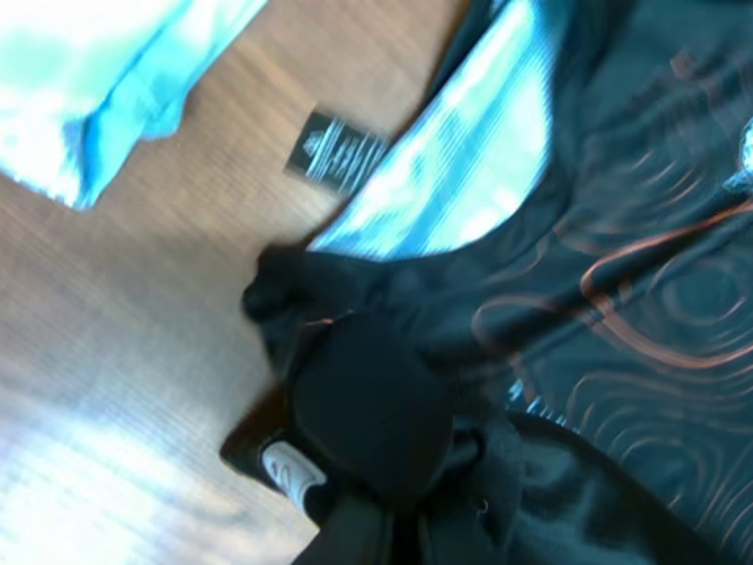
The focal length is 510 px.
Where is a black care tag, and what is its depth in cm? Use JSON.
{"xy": [338, 151], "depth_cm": 22.1}
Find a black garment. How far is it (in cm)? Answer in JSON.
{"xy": [705, 338], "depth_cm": 27.9}
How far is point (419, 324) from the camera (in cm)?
24.0
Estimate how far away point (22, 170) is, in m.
0.179
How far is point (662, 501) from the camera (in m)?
0.287
